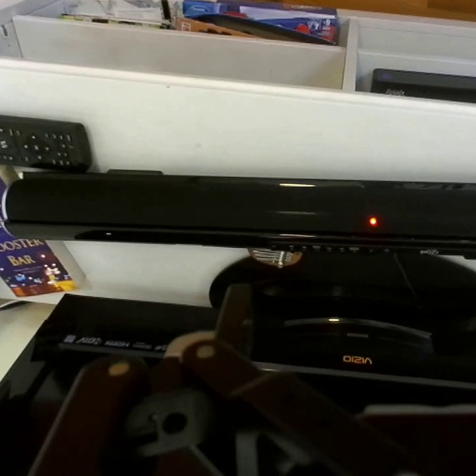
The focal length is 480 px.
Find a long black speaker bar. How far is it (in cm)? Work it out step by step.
Position in the image: (211, 205)
Edges: (358, 251), (360, 180)
Apparent size = sqrt((360 - 358)^2 + (251 - 180)^2) = 71 px
Actual size ≈ 7.5 cm
Depth = focal length * actual size / apparent size = 480 * 7.5 / 71 = 50.7 cm
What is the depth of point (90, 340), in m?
0.58
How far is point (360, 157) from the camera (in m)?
0.52
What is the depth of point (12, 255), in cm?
63.2
